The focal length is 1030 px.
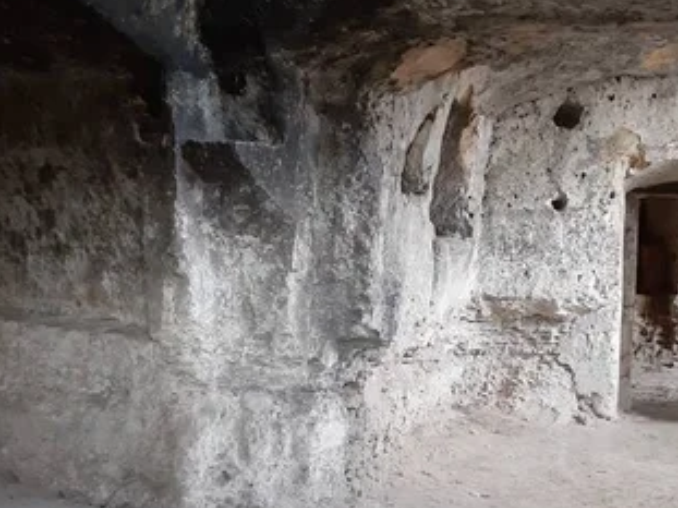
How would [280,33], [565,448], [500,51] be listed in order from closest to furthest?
1. [280,33]
2. [500,51]
3. [565,448]

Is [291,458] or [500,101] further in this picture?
[500,101]

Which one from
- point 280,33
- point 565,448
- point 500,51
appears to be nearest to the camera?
point 280,33

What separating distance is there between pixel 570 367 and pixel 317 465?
2569 mm

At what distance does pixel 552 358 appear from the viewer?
598cm

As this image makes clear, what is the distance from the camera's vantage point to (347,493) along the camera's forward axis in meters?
4.02

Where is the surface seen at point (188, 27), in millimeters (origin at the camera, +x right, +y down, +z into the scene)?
(-482, -726, 3334)

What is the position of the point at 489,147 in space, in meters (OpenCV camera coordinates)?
(0.86, -0.61, 5.89)

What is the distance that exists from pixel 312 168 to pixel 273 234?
275 mm

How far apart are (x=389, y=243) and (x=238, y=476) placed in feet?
3.50

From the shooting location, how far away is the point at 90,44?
133 inches

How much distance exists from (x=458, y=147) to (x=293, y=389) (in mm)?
1896

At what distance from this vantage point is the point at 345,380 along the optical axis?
3.98 metres

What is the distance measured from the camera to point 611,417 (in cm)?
597

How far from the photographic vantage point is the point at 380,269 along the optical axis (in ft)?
13.0

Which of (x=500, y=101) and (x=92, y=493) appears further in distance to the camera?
(x=500, y=101)

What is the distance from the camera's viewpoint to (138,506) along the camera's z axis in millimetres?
3872

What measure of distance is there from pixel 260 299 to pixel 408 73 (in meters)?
0.99

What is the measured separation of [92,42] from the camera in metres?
3.37

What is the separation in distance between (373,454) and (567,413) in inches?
70.0

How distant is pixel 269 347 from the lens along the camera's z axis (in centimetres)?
373

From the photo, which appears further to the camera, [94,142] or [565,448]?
[565,448]

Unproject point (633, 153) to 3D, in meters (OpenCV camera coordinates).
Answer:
(1.68, -0.57, 5.89)
